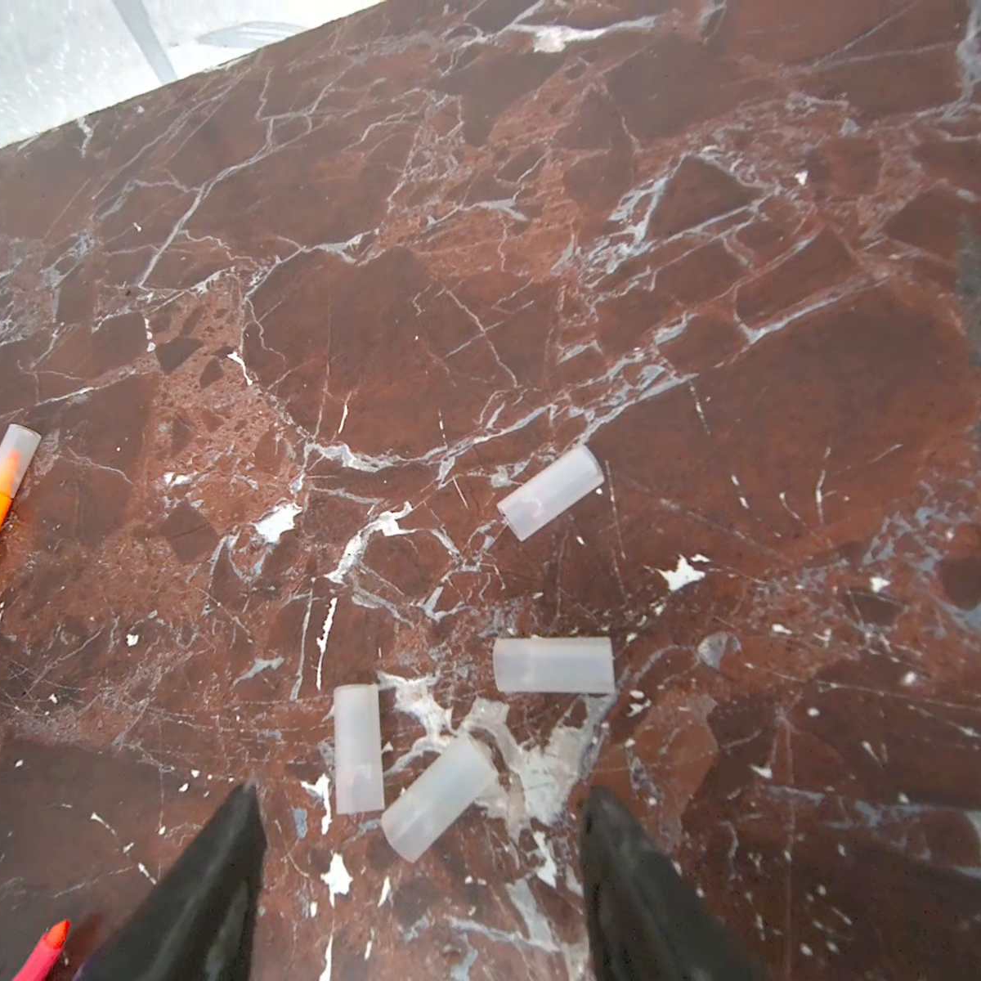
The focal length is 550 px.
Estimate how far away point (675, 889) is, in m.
0.07
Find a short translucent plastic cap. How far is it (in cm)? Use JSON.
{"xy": [571, 478], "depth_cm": 19.2}
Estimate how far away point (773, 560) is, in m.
0.17
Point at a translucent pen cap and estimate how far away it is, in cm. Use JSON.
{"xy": [20, 441], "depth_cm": 30.2}
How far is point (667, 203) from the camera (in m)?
0.24
